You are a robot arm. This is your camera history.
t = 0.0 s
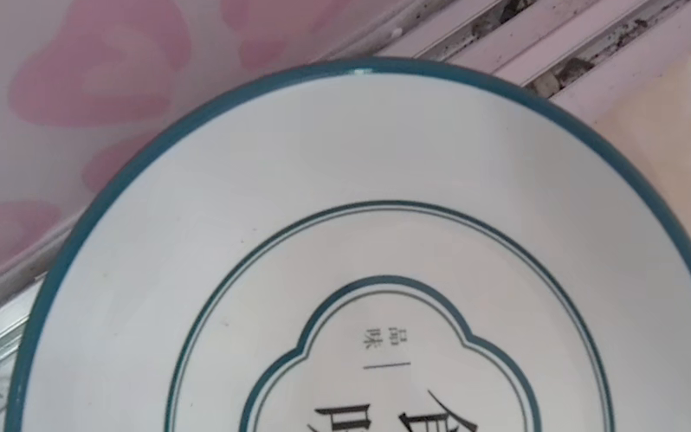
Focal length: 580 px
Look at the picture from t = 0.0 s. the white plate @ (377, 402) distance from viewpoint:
6.7 in
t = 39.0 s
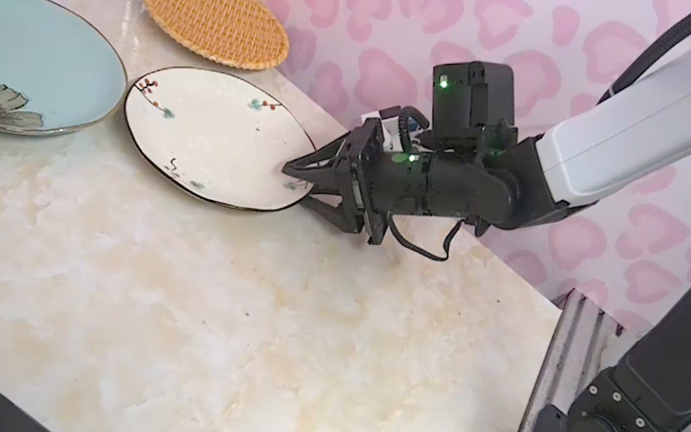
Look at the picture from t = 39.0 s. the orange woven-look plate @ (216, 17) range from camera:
30.2 in
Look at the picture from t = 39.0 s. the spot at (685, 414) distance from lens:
14.3 in
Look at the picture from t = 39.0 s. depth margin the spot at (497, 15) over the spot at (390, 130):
4.7 in
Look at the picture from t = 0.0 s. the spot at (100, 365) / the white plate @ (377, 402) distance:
3.1 in
